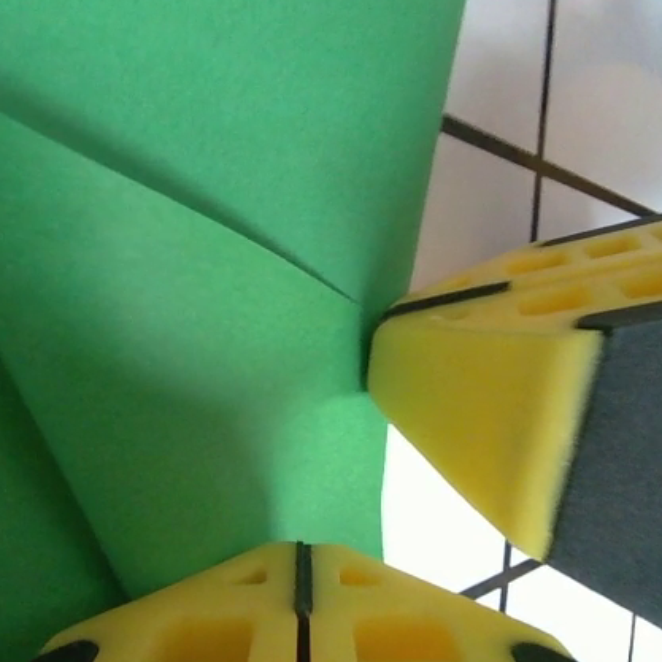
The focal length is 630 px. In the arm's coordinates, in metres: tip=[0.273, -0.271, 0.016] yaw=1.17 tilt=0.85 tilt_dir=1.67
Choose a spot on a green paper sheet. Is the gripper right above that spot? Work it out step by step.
Green paper sheet: at (102, 262)
Going straight down, the gripper lands at: (272, 559)
Gap right in the image ≈ -0.029 m
Gap up in the image ≈ 0.045 m
Image right, in the arm's axes = (cos(yaw), sin(yaw)) = (cos(1.17), sin(1.17)) = (0.390, 0.921)
Image up, in the arm's axes = (-sin(yaw), cos(yaw)) = (-0.921, 0.390)
Move = gap right × image right + gap up × image up = -0.029 × (0.390, 0.921) + 0.045 × (-0.921, 0.390) = (-0.053, -0.009) m
Target = tip + move = (0.273, -0.271) + (-0.053, -0.009) = (0.220, -0.280) m
Length of the move = √((-0.053)² + (-0.009)²) = 0.054 m
Lined up (within 0.02 m)? 0.054 ≥ 0.02, so no
